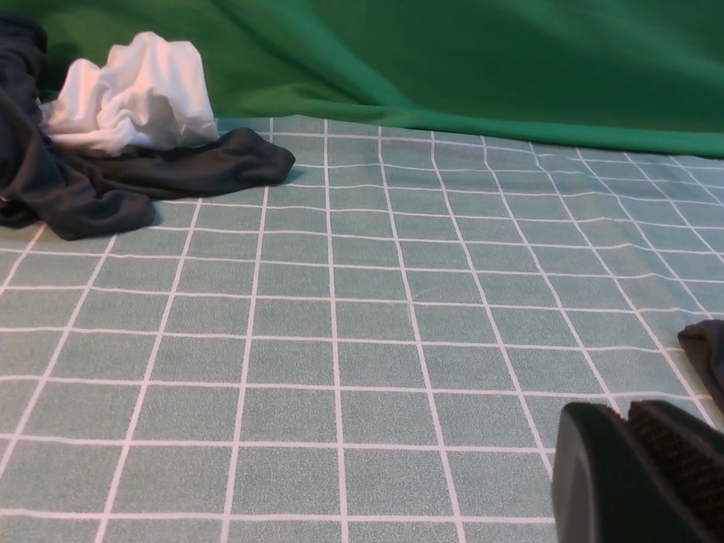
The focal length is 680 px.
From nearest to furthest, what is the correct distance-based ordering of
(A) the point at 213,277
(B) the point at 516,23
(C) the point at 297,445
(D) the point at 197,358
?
(C) the point at 297,445, (D) the point at 197,358, (A) the point at 213,277, (B) the point at 516,23

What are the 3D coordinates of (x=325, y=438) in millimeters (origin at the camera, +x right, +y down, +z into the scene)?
(-17, 78, 318)

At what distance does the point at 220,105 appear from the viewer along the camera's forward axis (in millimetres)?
635

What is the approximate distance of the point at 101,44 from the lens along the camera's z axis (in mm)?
613

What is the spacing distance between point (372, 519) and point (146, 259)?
9.18 inches

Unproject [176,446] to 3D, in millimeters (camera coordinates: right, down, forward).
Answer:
(-83, 79, 306)

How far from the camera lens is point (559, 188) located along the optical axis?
1.896 ft

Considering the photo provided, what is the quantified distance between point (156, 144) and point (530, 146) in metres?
0.343

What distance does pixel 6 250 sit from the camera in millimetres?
426

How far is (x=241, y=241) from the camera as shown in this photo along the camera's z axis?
46.2 cm

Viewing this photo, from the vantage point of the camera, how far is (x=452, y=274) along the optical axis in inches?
17.76

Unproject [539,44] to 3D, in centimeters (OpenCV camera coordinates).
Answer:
(16.1, -20.6, 62.5)

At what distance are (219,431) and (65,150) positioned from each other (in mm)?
268

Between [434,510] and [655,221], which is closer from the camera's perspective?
[434,510]

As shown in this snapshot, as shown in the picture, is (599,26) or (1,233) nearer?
(1,233)

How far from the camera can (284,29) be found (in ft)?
1.985

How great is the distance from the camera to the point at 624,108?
0.659 metres

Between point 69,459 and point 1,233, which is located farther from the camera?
point 1,233

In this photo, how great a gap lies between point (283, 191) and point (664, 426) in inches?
17.72

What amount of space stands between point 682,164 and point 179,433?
54.5cm

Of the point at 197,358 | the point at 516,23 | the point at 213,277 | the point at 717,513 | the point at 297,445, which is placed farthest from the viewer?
the point at 516,23

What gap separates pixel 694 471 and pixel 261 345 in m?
0.294

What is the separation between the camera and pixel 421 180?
0.568m
